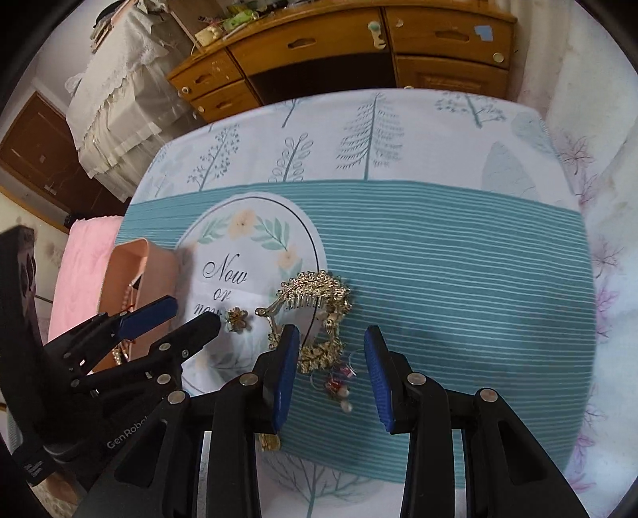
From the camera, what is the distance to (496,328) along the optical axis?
0.135 m

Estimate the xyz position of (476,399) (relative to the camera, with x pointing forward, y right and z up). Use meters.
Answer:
(0.065, 0.051, -0.043)

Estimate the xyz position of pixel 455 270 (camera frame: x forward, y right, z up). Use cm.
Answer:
(15.5, 8.8, 0.3)

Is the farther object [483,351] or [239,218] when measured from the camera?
[239,218]

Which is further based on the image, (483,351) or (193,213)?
(193,213)

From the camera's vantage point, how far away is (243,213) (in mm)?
228

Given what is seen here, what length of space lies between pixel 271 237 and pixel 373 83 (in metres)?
0.692

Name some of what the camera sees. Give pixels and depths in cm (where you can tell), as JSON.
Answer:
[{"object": "earring", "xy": [338, 385], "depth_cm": 15.2}, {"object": "flower clip", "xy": [237, 319], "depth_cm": 18.9}, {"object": "pink fabric", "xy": [79, 271]}]

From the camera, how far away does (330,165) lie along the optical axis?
0.708ft

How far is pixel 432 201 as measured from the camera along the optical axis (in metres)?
0.175

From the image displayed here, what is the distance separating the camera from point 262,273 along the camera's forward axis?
19.9 centimetres

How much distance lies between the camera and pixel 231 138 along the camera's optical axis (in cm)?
28.8

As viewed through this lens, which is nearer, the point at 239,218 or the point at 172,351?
the point at 172,351

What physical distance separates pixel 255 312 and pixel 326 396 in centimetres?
8.5

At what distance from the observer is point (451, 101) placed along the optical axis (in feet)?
0.667

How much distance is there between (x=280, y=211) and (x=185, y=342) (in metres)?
0.142

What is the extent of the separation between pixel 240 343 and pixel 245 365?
0.061 ft

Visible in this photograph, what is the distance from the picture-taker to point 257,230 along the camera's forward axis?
0.215m
